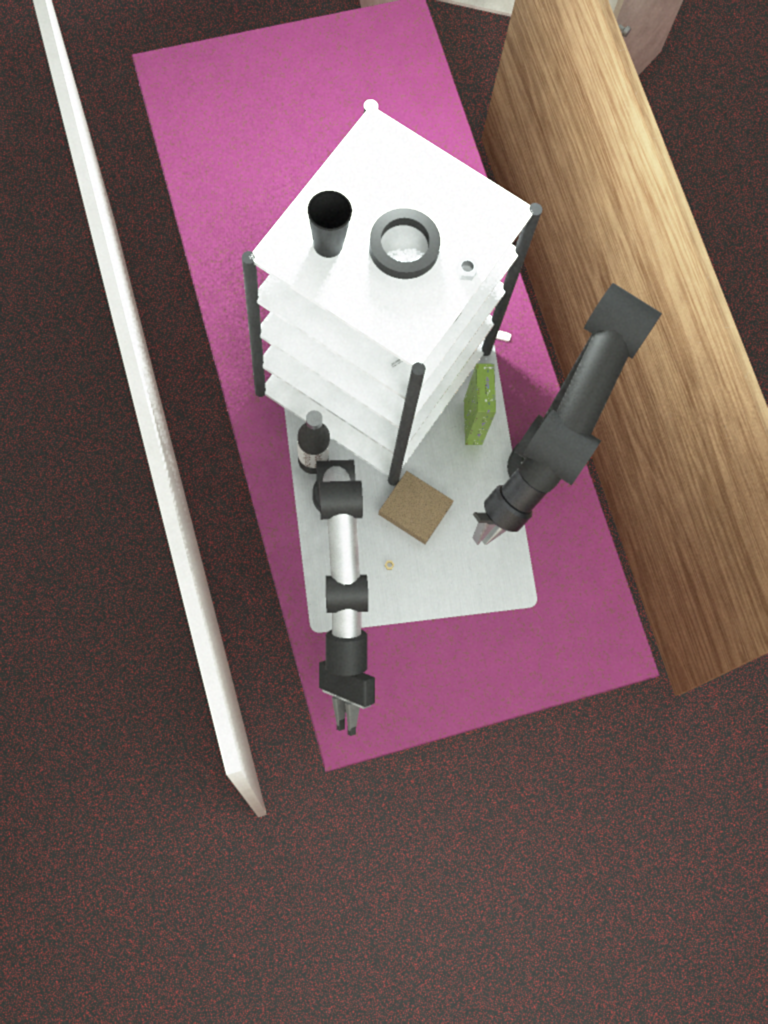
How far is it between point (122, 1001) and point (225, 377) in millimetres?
1405

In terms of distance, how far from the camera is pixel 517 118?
3.09 metres

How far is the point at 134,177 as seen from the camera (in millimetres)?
3339

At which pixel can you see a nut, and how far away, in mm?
(467,262), 1950 mm

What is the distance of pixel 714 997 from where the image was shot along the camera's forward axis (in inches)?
112.17

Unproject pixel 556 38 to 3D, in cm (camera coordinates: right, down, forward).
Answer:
(37.2, -102.1, 269.9)

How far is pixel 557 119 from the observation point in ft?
9.25

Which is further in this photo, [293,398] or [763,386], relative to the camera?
[763,386]

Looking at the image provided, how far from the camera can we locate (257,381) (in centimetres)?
239.9

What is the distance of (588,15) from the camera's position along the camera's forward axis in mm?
2498

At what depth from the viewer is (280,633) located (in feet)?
9.91

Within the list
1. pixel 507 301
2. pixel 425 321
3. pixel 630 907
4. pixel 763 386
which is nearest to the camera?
pixel 425 321

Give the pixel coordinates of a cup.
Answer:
[329,216]

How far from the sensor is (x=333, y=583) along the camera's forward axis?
6.837 ft

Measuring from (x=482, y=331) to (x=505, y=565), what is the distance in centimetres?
45.0

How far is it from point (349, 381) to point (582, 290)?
96.8 centimetres

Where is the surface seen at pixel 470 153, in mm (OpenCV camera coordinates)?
(184, -762, 2661)

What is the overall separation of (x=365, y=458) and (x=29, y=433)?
1.09m
